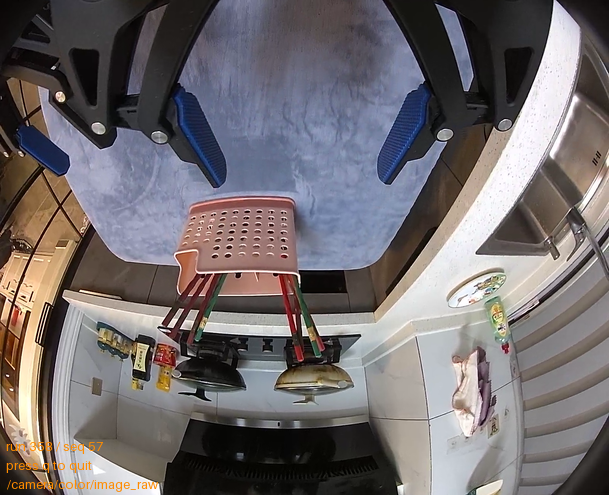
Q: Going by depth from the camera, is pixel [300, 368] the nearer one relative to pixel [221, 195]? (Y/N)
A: N.
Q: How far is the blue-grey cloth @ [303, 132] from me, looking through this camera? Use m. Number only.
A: 0.289
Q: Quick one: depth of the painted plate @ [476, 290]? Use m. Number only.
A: 0.547
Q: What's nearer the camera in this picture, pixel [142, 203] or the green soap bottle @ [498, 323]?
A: pixel [142, 203]
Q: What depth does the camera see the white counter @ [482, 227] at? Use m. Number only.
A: 0.349
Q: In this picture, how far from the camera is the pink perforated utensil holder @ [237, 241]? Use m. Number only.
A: 0.316
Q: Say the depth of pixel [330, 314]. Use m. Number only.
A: 0.719
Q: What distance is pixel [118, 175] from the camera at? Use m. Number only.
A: 0.296
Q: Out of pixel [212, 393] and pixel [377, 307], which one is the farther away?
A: pixel [212, 393]
